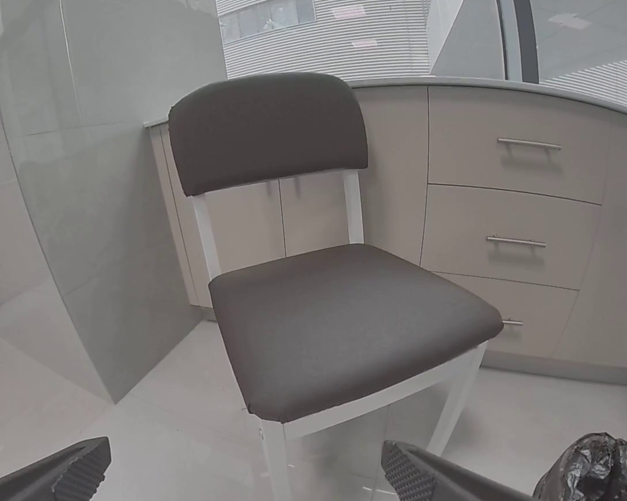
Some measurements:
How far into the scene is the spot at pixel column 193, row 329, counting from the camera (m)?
About 1.111 m.
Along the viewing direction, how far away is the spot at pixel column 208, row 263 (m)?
About 0.579 m.
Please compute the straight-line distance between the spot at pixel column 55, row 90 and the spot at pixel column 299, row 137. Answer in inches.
About 23.6 in.
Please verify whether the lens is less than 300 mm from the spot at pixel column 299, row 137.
Nope.
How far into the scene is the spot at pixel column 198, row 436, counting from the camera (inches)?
About 25.2 in.
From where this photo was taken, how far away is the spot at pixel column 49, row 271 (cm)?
About 52.6 cm.
